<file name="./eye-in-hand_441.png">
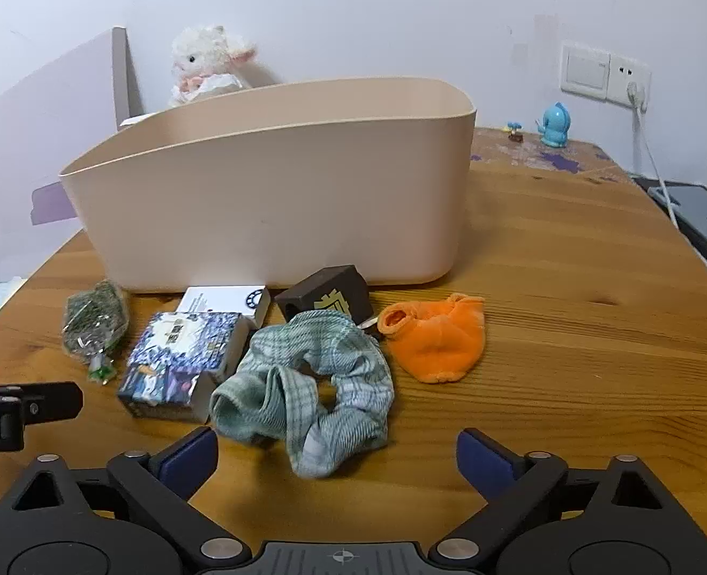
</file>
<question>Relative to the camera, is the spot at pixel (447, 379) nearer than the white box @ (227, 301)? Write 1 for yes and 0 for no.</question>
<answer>1</answer>
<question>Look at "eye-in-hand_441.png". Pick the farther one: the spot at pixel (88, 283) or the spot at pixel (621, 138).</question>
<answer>the spot at pixel (621, 138)</answer>
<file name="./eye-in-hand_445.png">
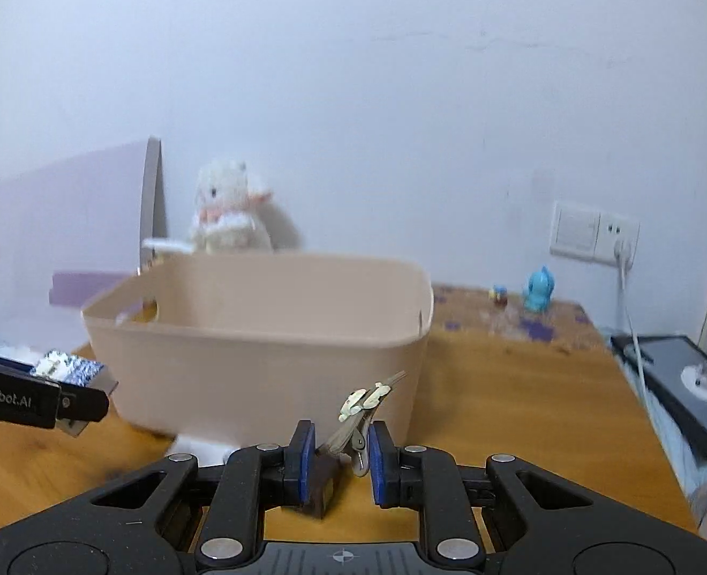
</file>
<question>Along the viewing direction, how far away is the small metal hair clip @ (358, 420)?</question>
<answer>about 12.7 cm</answer>
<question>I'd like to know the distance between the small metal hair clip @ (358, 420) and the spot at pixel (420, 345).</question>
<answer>about 13.7 cm</answer>
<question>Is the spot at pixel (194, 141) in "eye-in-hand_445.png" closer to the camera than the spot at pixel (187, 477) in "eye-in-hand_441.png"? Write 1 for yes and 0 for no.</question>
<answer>0</answer>
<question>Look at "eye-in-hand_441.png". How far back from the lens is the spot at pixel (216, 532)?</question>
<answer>about 5.6 cm</answer>
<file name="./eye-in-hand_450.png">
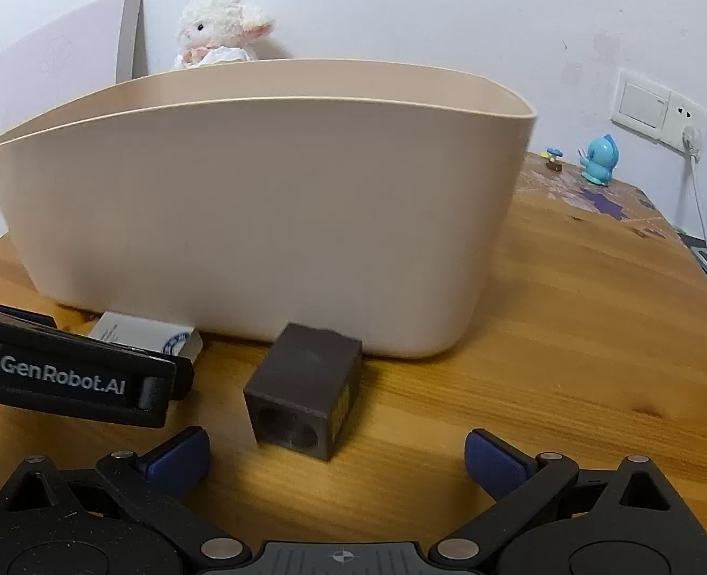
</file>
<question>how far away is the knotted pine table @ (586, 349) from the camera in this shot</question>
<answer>about 20.1 cm</answer>
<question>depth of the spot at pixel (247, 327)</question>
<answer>about 17.6 cm</answer>
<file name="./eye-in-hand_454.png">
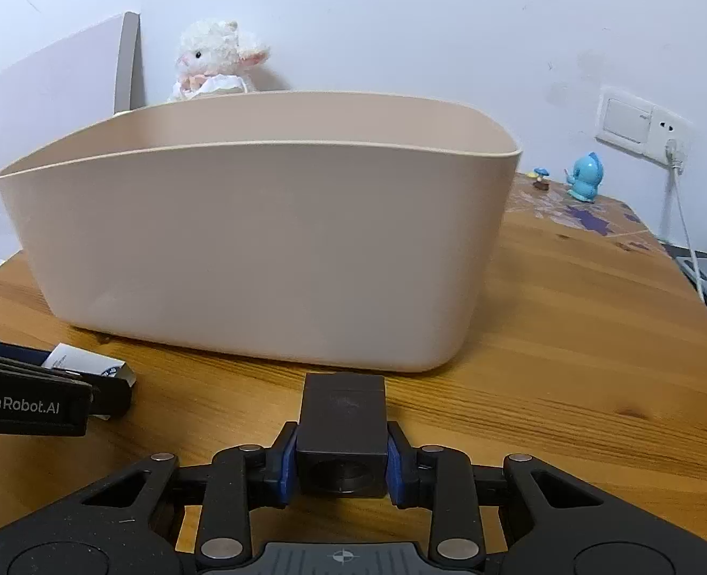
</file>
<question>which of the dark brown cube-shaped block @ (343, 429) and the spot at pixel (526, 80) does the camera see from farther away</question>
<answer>the spot at pixel (526, 80)</answer>
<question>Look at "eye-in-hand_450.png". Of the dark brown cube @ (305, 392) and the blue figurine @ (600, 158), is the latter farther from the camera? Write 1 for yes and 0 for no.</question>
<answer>1</answer>
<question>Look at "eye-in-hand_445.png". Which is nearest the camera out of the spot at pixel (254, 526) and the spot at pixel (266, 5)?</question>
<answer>the spot at pixel (254, 526)</answer>
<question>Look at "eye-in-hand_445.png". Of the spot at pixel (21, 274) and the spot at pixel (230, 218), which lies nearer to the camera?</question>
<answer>the spot at pixel (230, 218)</answer>
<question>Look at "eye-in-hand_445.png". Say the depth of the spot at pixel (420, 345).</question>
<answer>about 25.7 cm</answer>
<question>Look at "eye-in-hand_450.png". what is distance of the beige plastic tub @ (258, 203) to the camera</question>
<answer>about 13.3 cm</answer>
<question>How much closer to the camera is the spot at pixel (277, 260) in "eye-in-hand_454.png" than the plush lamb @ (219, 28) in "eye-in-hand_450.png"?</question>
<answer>29.2 cm</answer>
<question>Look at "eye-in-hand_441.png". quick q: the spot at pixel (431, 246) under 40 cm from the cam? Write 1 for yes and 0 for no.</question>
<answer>1</answer>
